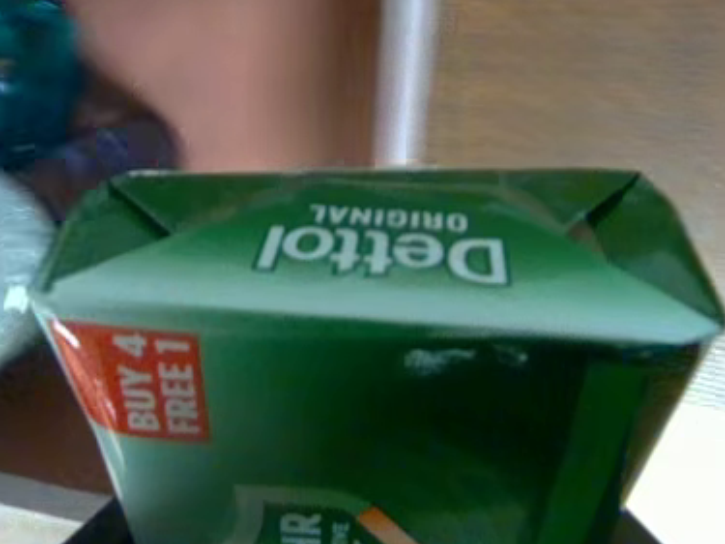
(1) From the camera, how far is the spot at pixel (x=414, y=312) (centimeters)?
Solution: The depth is 4.8 centimeters.
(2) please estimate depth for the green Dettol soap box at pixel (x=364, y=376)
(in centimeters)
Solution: Roughly 5.0 centimeters from the viewpoint.
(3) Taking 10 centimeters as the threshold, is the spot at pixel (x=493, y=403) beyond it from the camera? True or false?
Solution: False.
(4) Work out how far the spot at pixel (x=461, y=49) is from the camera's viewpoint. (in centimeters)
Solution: Depth: 22.4 centimeters.
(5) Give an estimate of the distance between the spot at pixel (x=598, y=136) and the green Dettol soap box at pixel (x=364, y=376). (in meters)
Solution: Just about 0.203 meters.
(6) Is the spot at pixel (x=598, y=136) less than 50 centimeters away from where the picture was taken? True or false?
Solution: True.
